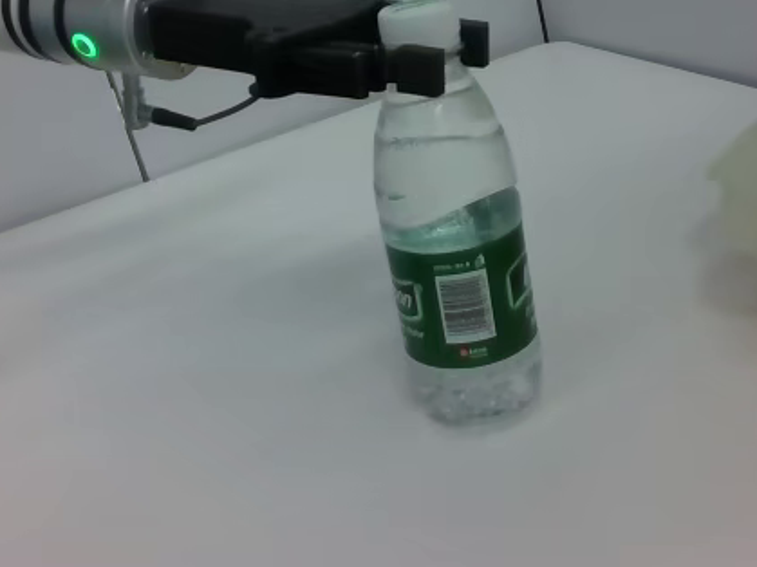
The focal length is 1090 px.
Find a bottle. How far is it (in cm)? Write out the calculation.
Pixel: (443, 165)
Edge pixels: (381, 220), (519, 201)
Span in pixels = sqrt((519 - 381)**2 + (220 - 201)**2) = 139 px
Real span ~ 5.9 cm
Distance = focal length * real span / span in pixels = 1090 * 5.9 / 139 = 46.3 cm
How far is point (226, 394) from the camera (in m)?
0.564
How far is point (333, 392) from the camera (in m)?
0.542
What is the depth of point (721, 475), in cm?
41.8
